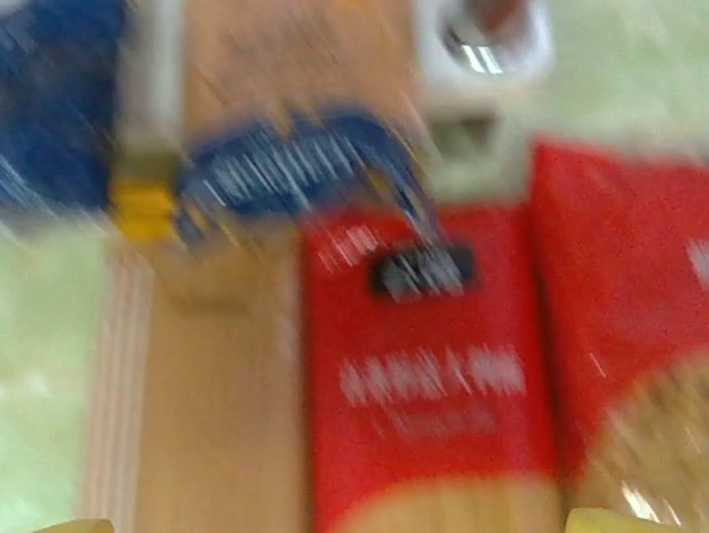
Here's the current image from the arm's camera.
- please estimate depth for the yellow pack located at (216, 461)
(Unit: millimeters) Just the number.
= 201
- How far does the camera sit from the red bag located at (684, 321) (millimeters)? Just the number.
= 194
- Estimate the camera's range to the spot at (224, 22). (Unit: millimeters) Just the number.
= 181
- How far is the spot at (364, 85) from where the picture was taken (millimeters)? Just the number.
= 173
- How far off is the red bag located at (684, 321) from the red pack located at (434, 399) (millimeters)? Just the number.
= 82
